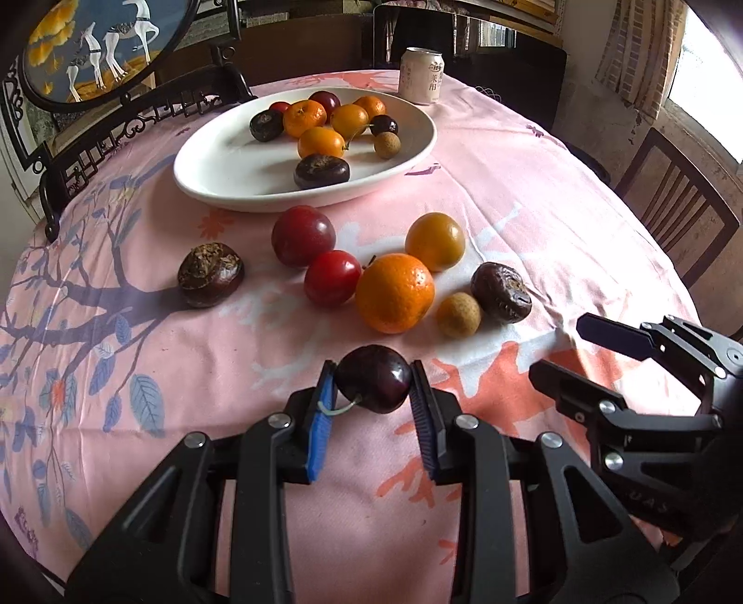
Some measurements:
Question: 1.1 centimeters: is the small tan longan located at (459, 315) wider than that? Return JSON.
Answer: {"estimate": true}

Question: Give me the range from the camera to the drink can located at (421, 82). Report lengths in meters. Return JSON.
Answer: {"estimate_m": 0.327}

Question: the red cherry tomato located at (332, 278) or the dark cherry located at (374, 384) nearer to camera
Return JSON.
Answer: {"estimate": "dark cherry"}

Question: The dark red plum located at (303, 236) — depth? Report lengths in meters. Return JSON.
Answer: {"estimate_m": 0.153}

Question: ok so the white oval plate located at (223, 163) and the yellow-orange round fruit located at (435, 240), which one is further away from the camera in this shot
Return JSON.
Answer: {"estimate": "white oval plate"}

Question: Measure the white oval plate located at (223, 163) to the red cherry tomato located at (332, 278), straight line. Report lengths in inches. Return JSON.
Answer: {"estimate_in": 8.0}

